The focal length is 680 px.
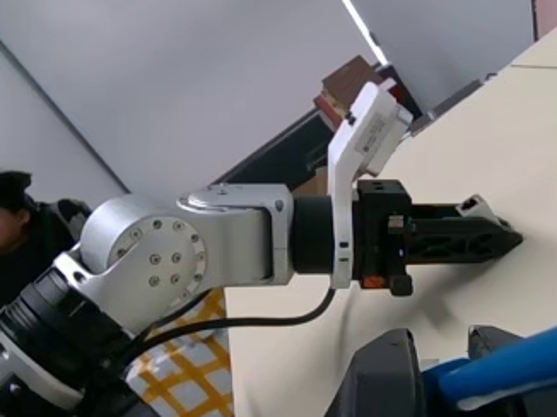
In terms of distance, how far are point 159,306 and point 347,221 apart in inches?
4.41

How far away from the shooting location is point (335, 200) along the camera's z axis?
38.6 centimetres

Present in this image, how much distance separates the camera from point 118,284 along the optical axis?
356mm

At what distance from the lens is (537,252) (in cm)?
37.7

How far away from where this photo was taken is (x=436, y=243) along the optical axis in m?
0.391

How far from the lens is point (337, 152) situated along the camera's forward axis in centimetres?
38.4

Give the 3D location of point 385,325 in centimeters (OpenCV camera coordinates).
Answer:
(6.6, 7.4, 41.4)

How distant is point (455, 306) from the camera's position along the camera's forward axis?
0.383 metres

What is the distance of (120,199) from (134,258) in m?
0.040

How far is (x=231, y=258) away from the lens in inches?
15.34

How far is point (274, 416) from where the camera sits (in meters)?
0.404

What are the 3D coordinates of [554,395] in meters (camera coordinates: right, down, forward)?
(0.030, 0.021, 0.070)

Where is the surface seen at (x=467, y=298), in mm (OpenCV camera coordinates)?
(110, 53, 383)

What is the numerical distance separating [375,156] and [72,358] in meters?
0.193

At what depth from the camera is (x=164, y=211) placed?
366 mm
